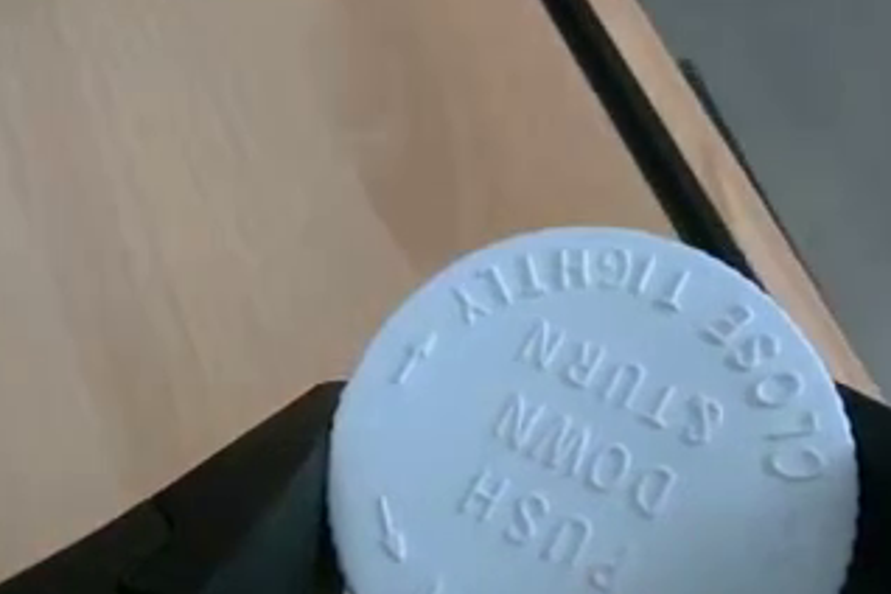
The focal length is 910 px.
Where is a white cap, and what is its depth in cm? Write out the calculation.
Location: (592, 480)
Edges: (332, 491), (855, 491)
Size in the image = 855 - 332 = 523 px
True size ~ 4.8 cm
Distance from the camera = focal length * true size / size in the image = 910 * 4.8 / 523 = 8.4 cm
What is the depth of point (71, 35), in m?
0.248
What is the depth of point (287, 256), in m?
0.232
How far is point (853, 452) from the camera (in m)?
0.084
